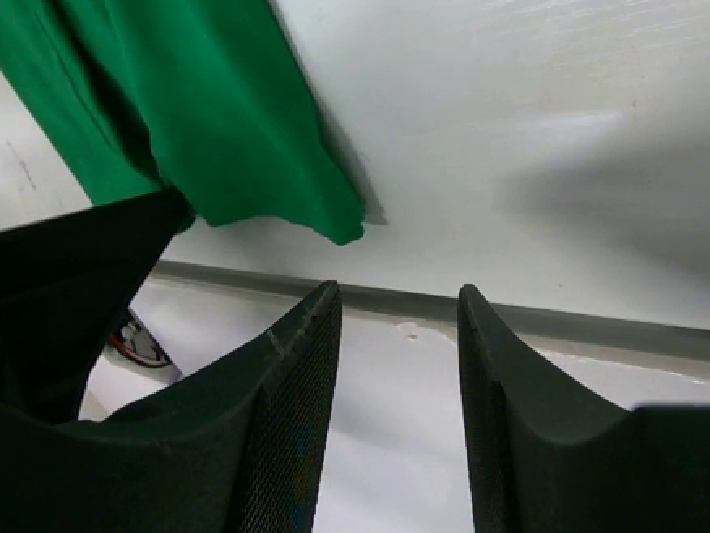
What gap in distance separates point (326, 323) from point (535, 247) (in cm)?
7.3

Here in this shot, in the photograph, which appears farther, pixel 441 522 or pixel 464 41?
pixel 441 522

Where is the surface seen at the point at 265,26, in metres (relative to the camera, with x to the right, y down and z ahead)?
(-0.027, -0.071, 0.188)

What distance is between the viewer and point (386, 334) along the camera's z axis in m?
0.246

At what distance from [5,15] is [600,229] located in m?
0.286

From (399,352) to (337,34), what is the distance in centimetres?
12.4

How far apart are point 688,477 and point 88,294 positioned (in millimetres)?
257

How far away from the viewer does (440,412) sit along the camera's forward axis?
0.852 feet

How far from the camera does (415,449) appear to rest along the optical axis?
29.9cm

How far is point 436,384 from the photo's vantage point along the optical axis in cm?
24.4

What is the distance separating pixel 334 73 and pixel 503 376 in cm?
12.3

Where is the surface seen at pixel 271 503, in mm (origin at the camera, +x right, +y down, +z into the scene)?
(-11, 33, 92)

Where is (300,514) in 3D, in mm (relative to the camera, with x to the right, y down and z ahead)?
(-9, 43, 115)

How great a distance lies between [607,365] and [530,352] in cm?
8.7

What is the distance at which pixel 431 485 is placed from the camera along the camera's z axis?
0.316 metres

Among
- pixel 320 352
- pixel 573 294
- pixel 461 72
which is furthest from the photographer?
pixel 573 294

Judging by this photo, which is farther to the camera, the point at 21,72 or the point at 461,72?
the point at 21,72

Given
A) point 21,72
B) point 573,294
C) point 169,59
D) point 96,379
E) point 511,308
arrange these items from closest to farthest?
1. point 573,294
2. point 511,308
3. point 169,59
4. point 21,72
5. point 96,379

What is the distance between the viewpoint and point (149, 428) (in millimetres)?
71

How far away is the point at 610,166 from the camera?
143mm

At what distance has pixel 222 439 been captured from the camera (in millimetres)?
71

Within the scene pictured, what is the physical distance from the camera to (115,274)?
26.3cm

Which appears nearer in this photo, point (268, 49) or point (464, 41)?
point (464, 41)
